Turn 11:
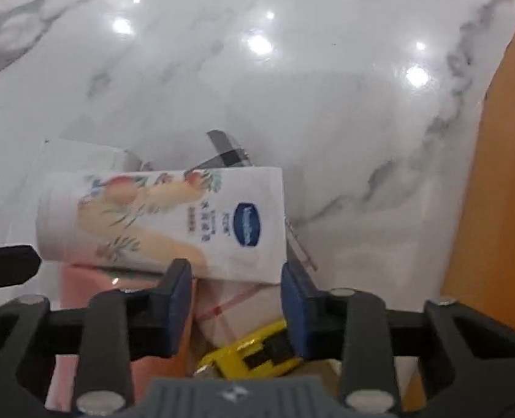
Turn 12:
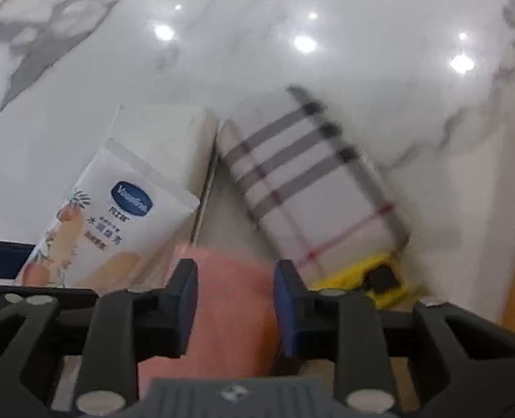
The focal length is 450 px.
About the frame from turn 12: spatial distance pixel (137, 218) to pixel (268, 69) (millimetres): 127
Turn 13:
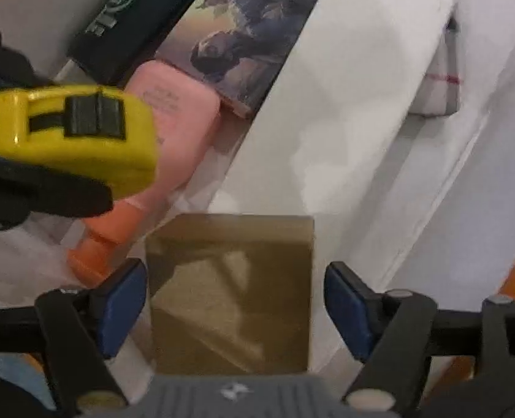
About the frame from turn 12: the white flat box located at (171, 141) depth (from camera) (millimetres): 225
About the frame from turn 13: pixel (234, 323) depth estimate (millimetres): 132
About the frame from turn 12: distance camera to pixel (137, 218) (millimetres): 190
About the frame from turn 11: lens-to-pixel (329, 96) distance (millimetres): 254
